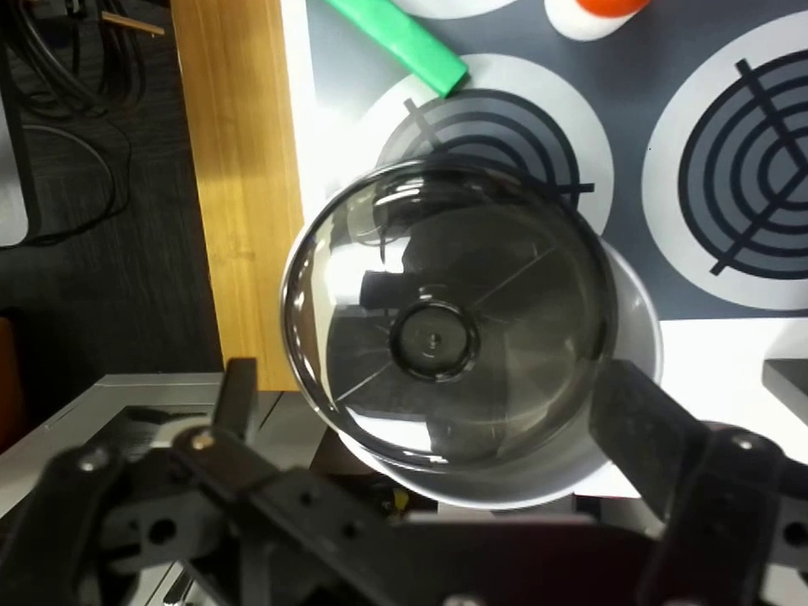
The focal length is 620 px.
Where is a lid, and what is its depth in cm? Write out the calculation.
Location: (450, 310)
Edge pixels: (284, 332), (613, 294)
Size in the image = sqrt((613 - 284)^2 + (332 - 294)^2) = 331 px
Physical size ≈ 11.7 cm
Distance = focal length * physical size / size in the image = 620 * 11.7 / 331 = 21.9 cm
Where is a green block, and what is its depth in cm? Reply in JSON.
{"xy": [412, 43], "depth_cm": 23.7}
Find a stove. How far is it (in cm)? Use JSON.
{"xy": [678, 120], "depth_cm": 24.7}
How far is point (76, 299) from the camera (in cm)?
133.9
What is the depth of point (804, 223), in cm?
24.8
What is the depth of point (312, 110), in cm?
27.2
